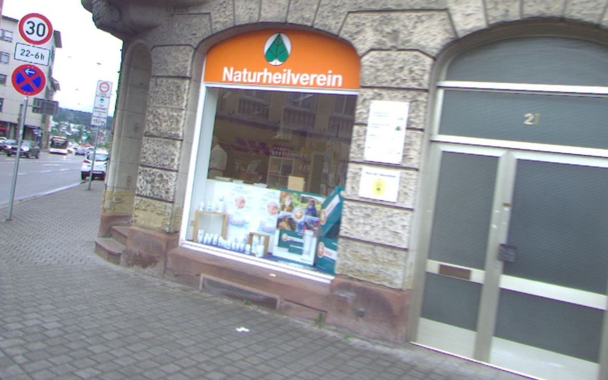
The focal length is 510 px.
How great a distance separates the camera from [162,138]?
6713 mm

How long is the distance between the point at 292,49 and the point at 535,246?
339cm

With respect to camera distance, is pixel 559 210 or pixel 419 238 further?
pixel 419 238

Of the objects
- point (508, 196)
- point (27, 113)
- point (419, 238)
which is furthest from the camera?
point (27, 113)

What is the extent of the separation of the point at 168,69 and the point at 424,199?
145 inches

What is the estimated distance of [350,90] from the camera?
5.69m

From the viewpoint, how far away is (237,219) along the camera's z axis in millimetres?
7001

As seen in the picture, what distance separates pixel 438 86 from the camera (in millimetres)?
5193

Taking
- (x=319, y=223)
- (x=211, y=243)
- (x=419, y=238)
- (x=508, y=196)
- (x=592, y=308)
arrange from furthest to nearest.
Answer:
(x=211, y=243) → (x=319, y=223) → (x=419, y=238) → (x=508, y=196) → (x=592, y=308)

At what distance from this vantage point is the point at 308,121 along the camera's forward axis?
1542cm

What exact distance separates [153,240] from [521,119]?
460 cm

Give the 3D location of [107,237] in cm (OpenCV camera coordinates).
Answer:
(-302, 70, 801)

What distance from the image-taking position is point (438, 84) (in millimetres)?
5198

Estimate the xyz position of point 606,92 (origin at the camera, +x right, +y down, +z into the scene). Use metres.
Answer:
(2.71, -0.84, 4.50)

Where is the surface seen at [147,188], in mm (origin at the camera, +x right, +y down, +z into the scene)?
(-2055, -16, 6800)

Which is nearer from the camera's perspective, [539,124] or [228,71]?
[539,124]

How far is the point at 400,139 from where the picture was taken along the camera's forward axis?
5.12m

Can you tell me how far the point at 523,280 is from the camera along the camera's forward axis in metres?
4.79

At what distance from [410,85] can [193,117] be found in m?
2.94

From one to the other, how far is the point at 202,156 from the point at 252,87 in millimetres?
1188

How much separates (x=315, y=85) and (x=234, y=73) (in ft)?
3.97

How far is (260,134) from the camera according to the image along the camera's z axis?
2139cm
